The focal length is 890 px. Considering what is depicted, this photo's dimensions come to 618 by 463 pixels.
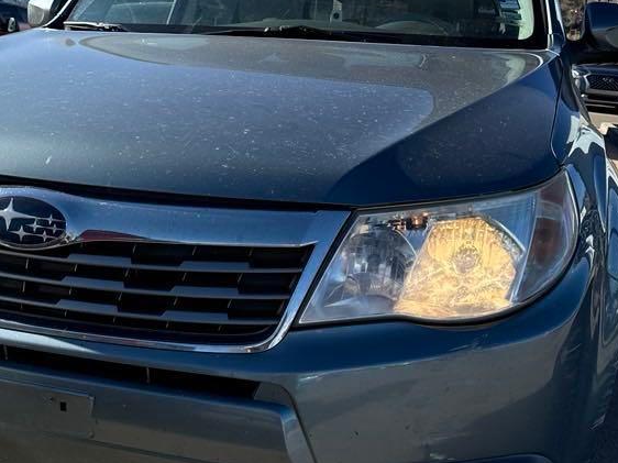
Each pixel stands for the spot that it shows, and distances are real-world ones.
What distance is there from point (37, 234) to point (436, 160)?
0.79 metres

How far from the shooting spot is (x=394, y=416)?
1612mm

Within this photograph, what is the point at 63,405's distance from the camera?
5.35 ft

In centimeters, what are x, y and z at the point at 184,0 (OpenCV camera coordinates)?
(-46, -85, 331)

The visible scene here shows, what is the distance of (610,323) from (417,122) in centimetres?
59

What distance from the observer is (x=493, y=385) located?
1.64 metres

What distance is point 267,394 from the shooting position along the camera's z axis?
158cm

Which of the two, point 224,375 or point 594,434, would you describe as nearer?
point 224,375

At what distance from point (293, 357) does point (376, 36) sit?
60.2 inches

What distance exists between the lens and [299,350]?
62.7 inches

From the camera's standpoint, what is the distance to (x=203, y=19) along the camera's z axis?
10.2ft

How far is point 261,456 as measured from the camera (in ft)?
5.20

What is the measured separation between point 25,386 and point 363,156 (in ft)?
2.57

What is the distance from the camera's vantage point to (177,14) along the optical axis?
3.20 metres

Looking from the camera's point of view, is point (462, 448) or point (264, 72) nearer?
point (462, 448)

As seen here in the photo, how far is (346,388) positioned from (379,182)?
0.39 metres

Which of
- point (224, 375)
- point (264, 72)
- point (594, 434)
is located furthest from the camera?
point (264, 72)

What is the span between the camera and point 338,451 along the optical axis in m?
1.61

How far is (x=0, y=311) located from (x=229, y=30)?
1.52 m

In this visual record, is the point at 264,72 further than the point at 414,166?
Yes

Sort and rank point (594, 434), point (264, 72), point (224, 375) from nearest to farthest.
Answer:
point (224, 375) → point (594, 434) → point (264, 72)

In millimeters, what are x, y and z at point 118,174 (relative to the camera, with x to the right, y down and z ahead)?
(-365, -110, 1682)

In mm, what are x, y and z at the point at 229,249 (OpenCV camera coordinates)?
(-147, 32, 1634)
